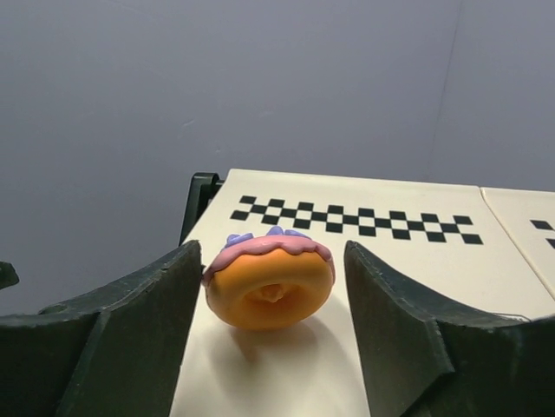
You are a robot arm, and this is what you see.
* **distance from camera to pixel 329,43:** 18.4 in
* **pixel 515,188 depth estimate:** 21.3 in
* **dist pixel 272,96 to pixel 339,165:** 6.8 in
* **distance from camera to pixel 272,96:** 18.1 in
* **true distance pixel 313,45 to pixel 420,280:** 14.3 in
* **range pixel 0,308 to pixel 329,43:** 21.9 in
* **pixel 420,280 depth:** 8.2 in
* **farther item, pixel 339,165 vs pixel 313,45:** Pixel 339,165
